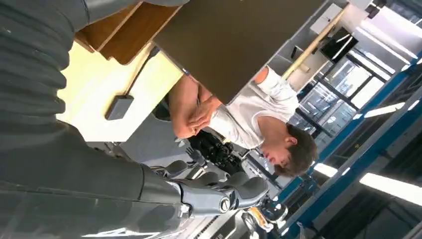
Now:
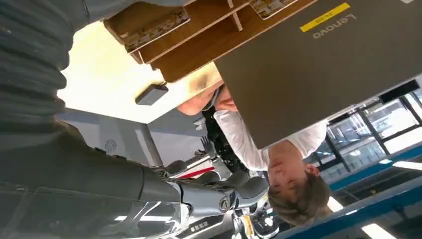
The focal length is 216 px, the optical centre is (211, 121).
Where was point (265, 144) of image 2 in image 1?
[229, 98]
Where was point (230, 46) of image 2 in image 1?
[167, 16]
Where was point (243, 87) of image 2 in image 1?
[195, 60]
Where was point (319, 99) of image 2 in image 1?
[260, 46]
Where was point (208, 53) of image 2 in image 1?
[150, 28]
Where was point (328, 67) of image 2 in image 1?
[259, 19]
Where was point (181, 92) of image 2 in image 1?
[147, 98]
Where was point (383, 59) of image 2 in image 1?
out of view
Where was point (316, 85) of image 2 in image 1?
[254, 36]
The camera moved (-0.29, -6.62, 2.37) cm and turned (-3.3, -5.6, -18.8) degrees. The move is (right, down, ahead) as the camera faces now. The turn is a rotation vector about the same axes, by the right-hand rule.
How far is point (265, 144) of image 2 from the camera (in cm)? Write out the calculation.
Match in image 1: (229, 98)
Lens distortion: small
Corrected for the turn = (229, 98) rotated by (3.3, 5.6, 18.8) degrees = (259, 96)
Disparity in y = 96 - 144 = -48 px
Pixels from centre = 96 - 121 = -25 px
Depth = (focal length * move down - pixels from centre * move ahead) / disparity = (216 * (-6.62) - (-25) * 2.37) / (-48) = (-1429.92 - (-59.25)) / (-48) = -1370.67 / (-48) = 28.6 cm
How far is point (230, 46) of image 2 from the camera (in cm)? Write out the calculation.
Match in image 1: (167, 16)
Lens distortion: small
Corrected for the turn = (167, 16) rotated by (3.3, 5.6, 18.8) degrees = (226, -4)
Disparity in y = -4 - 46 = -50 px
Pixels from centre = -4 - 121 = -125 px
Depth = (focal length * move down - pixels from centre * move ahead) / disparity = (216 * (-6.62) - (-125) * 2.37) / (-50) = (-1429.92 - (-296.25)) / (-50) = -1133.67 / (-50) = 22.7 cm
